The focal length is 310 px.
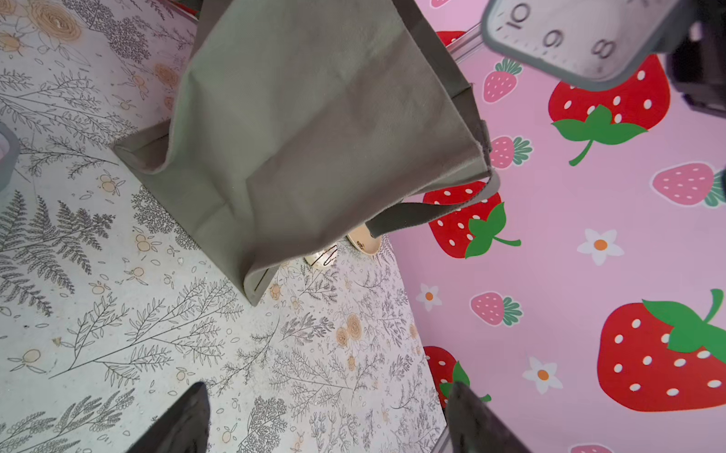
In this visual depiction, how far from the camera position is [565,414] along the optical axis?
0.632 meters

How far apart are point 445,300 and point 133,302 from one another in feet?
2.061

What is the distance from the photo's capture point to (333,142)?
255 mm

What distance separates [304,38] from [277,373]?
32.5cm

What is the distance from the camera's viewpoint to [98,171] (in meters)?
0.258

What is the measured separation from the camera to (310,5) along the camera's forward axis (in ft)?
0.720

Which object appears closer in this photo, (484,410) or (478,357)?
(484,410)

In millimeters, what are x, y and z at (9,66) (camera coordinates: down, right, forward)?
(-127, -299, 227)

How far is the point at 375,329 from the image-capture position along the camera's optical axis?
55.7cm

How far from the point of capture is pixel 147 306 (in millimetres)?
259

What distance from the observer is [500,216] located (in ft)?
2.243

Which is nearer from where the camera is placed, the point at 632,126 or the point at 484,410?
the point at 484,410

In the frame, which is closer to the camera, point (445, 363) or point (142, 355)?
point (142, 355)

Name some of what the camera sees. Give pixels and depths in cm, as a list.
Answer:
- bag (307, 115): 25.3 cm

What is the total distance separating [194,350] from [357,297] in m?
0.300

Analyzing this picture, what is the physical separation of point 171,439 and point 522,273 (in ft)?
2.294

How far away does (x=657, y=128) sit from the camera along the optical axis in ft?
1.870

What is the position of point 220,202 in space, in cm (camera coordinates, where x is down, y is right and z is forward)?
(-2.3, -15.1, 30.8)
